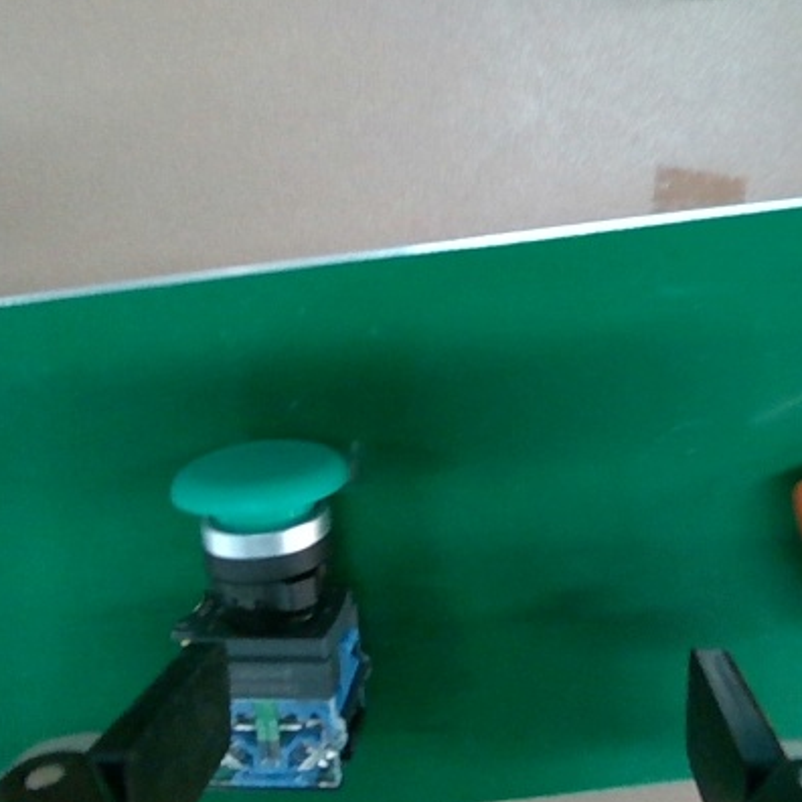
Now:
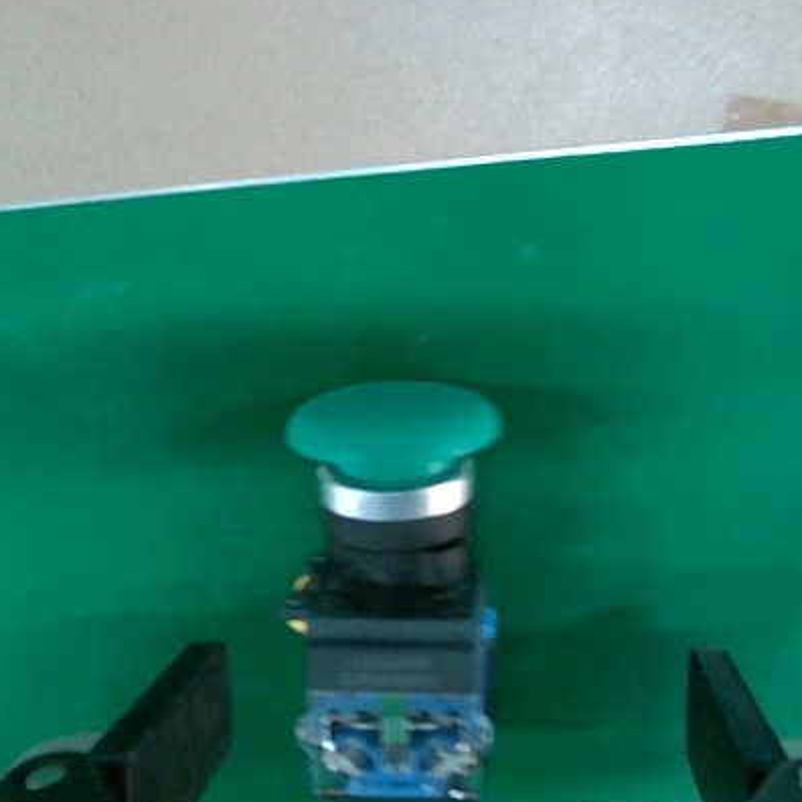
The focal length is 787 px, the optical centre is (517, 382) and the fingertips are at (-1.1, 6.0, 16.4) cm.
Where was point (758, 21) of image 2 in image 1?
[681, 103]
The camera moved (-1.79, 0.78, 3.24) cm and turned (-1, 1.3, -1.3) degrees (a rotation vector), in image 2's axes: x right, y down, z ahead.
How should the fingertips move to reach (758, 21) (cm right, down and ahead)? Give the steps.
In image 1: (681, 103)
Lens distortion: small
With the camera's turn undone = (681, 103) rotated by (1, -1.3, 1.3) degrees = (670, 92)
Parallax in x = 670 - 758 = -88 px
Pixels from centre = 670 - 517 = 153 px
Depth = (focal length * move right - pixels from centre * move ahead) / parallax = (787 * (-1.79) - 153 * 3.24) / (-88) = (-1408.73 - 495.72) / (-88) = -1904.45 / (-88) = 21.6 cm
Right of the camera: about 6.7 cm
Down from the camera: about -10.1 cm
Offset = (right, down, depth) - fingertips = (6.7, -10.1, 21.6) - (-1.1, 6.0, 16.4) = (7.8, -16.1, 5.2) cm
Between the fingers? no
